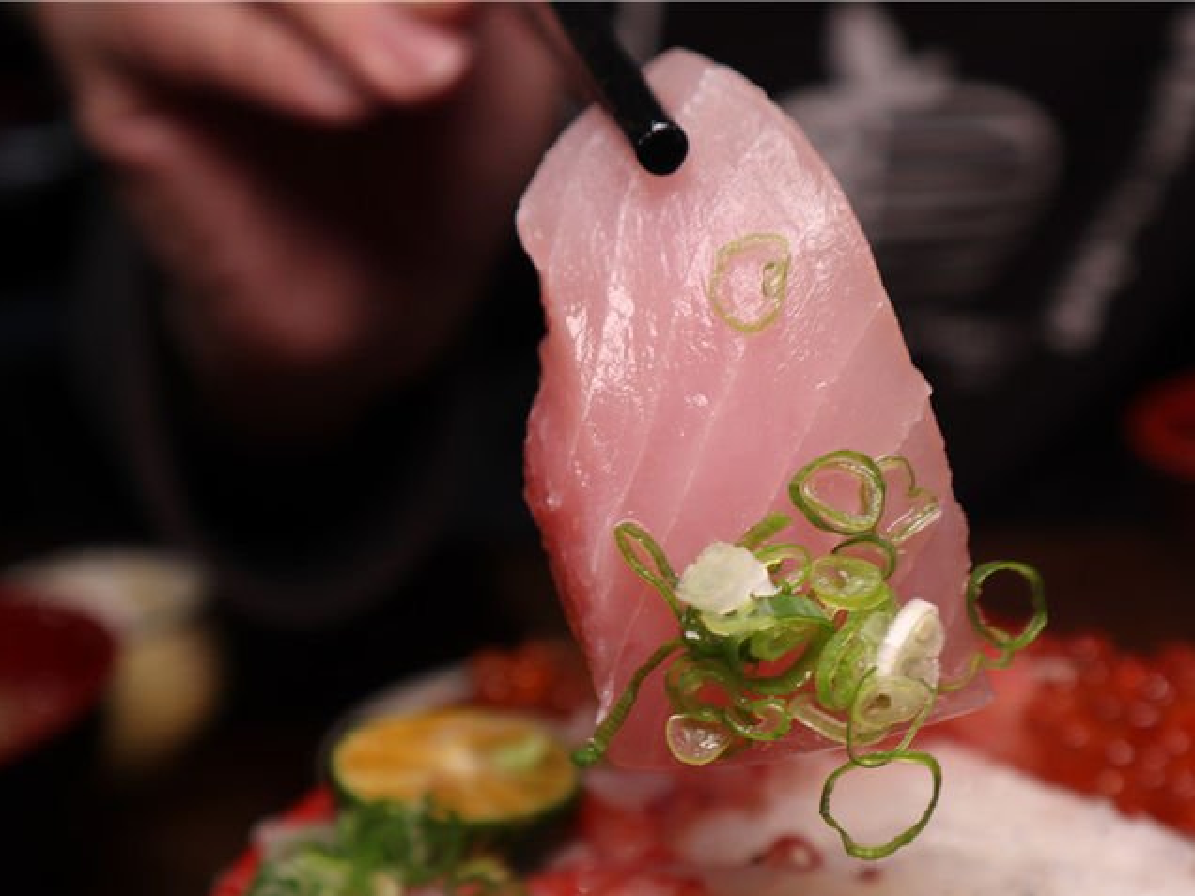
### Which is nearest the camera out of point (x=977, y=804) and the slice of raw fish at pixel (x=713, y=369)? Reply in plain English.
The slice of raw fish at pixel (x=713, y=369) is nearer.

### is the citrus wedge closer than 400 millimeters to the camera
Yes.

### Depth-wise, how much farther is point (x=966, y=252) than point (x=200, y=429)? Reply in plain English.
by 80 millimeters

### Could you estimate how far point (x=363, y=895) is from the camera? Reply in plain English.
The camera is 274 millimeters from point (x=363, y=895).

